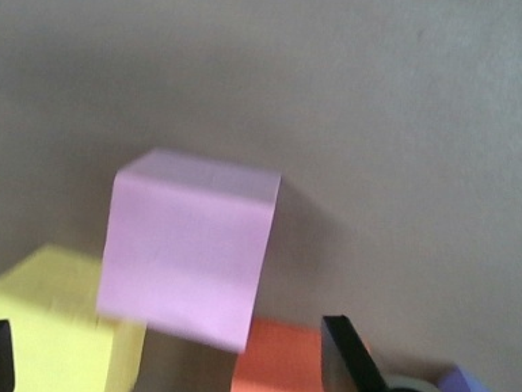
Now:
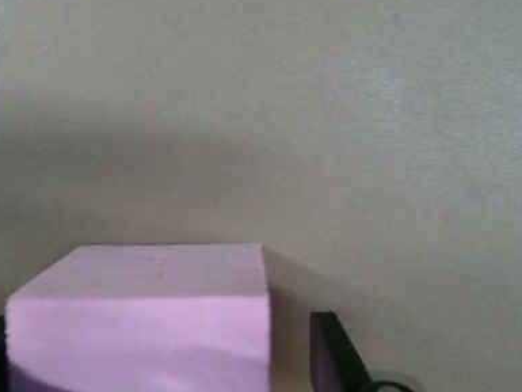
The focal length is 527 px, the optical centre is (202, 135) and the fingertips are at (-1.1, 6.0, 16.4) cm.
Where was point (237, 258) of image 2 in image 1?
[262, 182]
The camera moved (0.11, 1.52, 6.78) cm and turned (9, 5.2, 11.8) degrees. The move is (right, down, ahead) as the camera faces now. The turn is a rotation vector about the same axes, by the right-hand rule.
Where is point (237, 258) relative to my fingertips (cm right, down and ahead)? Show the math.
Match in image 1: (262, 182)
Lens distortion: small
With the camera's turn undone = (262, 182) rotated by (-9, -5.2, -11.8) degrees = (232, 257)
Shift in x = 232 - 237 = -5 px, too small to triangulate
Depth ≈ 16.3 cm
Right of the camera = (x - centre x) · depth / focal length = (237 - 202) · 16.3 / 527 = 1.1 cm
Down from the camera = (y - centre y) · depth / focal length = (258 - 135) · 16.3 / 527 = 3.8 cm
From the fingertips = (right, down, depth) - fingertips = (1.1, 3.8, 16.3) - (-1.1, 6.0, 16.4) = (2.2, -2.2, -0.1) cm
Between the fingers? no
